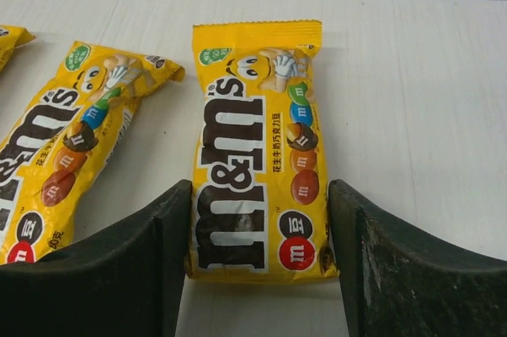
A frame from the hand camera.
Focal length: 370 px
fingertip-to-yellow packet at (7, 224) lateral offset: Left 94 millimeters
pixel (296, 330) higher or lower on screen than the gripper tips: Lower
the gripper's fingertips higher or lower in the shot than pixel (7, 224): Higher
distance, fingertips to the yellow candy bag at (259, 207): 23 millimeters
